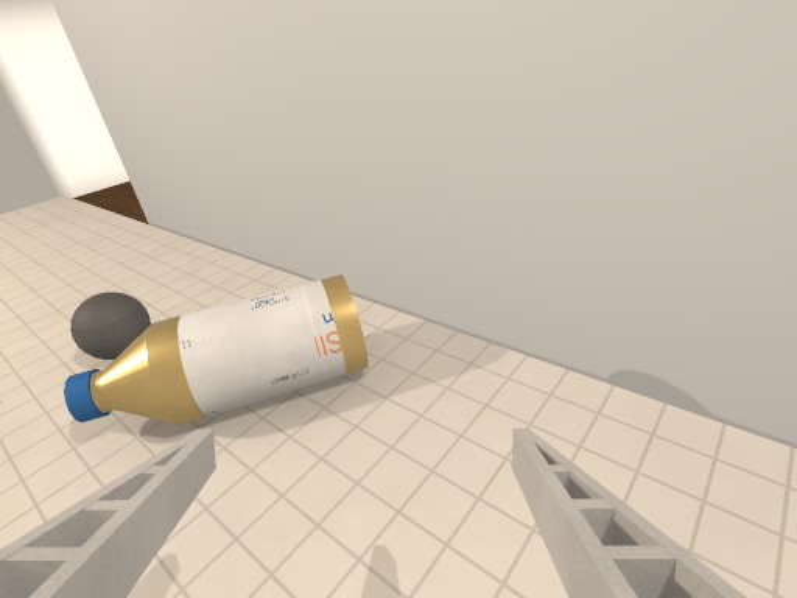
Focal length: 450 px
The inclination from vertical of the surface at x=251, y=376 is 6°.
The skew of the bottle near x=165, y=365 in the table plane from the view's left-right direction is 18°.
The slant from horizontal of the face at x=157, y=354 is 35°.
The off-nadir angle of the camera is 59°.
